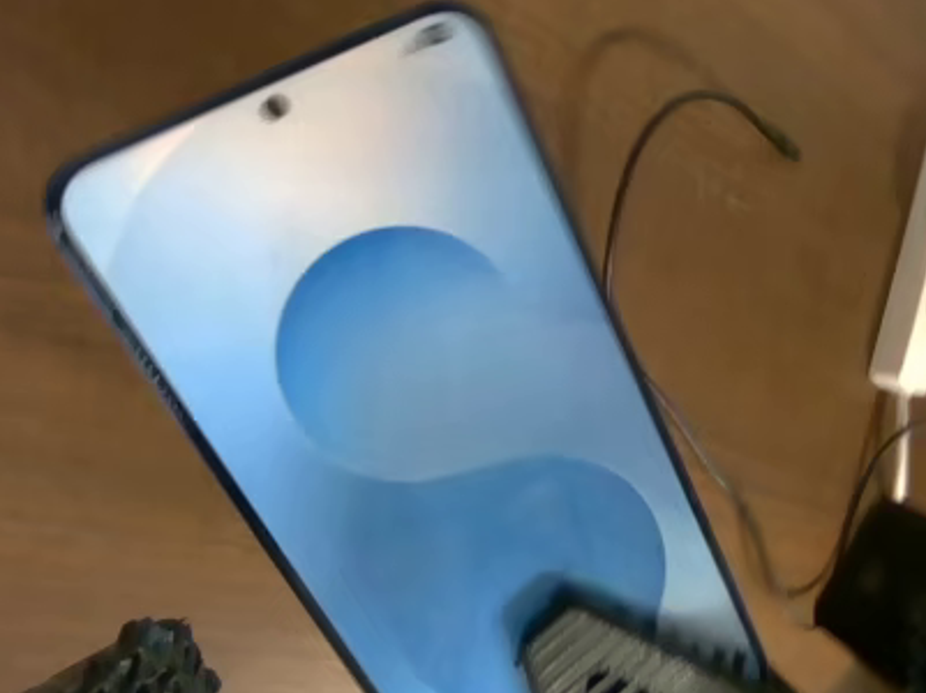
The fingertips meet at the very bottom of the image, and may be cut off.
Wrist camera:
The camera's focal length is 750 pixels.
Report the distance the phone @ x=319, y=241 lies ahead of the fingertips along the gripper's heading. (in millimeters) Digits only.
48
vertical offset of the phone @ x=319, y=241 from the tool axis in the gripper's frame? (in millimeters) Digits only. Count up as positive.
41
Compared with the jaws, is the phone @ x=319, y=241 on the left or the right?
left
